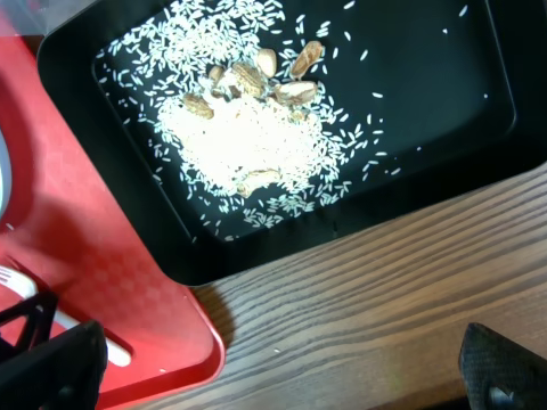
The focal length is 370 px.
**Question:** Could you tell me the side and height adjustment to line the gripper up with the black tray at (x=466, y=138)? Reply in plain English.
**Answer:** 4.7 in to the right and 0.4 in up, then it's aligned.

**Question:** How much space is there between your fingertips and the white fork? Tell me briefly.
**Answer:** 13.9 in away.

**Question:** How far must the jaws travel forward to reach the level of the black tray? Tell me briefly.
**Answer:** Approximately 6.6 in.

